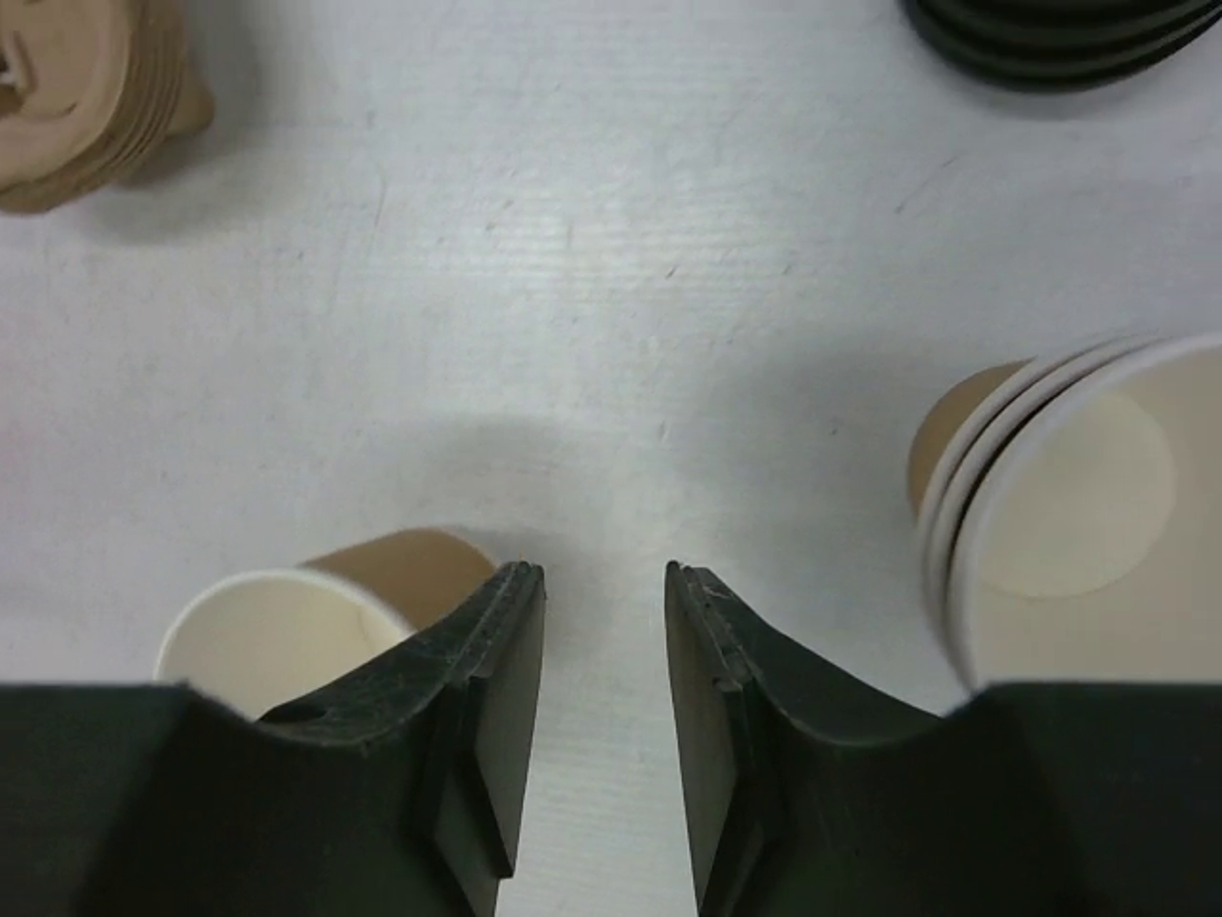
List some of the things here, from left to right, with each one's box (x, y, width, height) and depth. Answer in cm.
1. stack of brown lids: [0, 0, 212, 214], 20.4 cm
2. brown paper cup: [157, 529, 338, 189], 22.4 cm
3. brown paper cup: [166, 67, 50, 71], 24.7 cm
4. stack of black lids: [903, 0, 319, 90], 17.7 cm
5. brown paper cup: [907, 361, 118, 153], 21.5 cm
6. stack of paper cups: [909, 334, 313, 356], 22.7 cm

